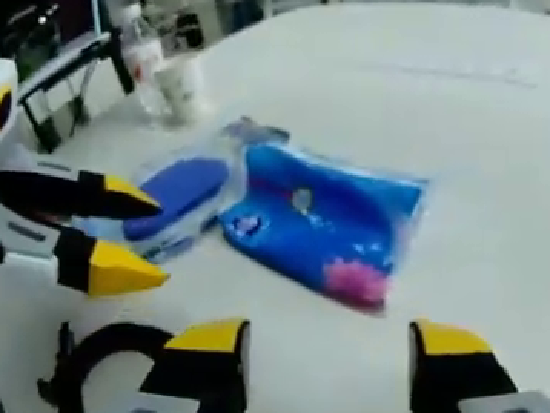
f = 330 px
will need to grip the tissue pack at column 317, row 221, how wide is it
7.7 centimeters
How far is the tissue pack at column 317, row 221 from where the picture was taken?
20.8 centimeters
